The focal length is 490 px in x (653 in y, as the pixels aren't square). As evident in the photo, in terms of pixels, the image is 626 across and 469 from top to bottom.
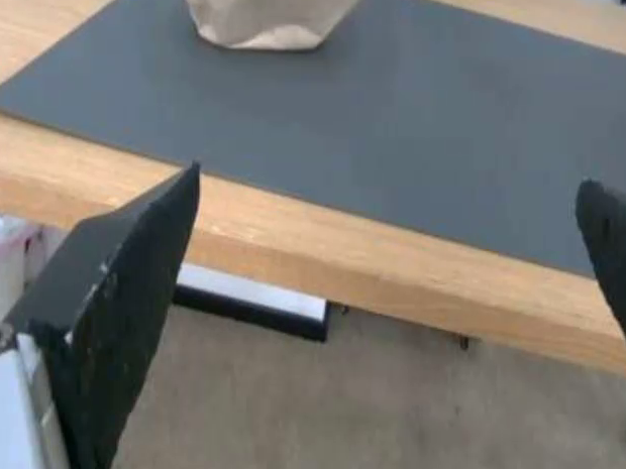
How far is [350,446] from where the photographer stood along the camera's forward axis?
106.5 centimetres

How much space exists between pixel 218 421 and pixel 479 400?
0.613 meters

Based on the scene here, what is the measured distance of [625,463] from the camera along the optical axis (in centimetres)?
111.7

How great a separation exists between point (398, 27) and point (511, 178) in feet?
0.707

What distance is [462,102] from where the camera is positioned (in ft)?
1.347

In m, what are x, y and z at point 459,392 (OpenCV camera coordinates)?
(0.361, 0.289, 1.190)

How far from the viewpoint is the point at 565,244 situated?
11.76 inches

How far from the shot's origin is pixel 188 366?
1.162 m

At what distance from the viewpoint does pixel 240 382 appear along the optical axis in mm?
1150

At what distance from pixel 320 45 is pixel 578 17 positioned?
434 mm

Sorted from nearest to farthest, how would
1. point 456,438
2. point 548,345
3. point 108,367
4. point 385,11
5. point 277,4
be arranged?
point 108,367 → point 548,345 → point 277,4 → point 385,11 → point 456,438

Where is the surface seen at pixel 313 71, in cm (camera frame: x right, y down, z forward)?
(0.2, -10.2, 40.4)

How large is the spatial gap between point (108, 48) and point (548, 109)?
37.3 cm

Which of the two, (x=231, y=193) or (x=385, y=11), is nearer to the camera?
(x=231, y=193)

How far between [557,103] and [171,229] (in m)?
0.429

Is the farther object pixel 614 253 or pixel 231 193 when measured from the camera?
pixel 231 193

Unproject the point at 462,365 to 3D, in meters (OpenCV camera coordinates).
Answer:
(0.388, 0.252, 1.251)

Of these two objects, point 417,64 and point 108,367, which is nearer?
point 108,367

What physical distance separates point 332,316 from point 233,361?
277 mm

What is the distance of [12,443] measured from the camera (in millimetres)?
68

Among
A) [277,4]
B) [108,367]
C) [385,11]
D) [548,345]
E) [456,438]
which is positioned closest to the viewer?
[108,367]

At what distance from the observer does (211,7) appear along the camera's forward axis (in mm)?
371

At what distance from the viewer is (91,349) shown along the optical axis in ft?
0.279
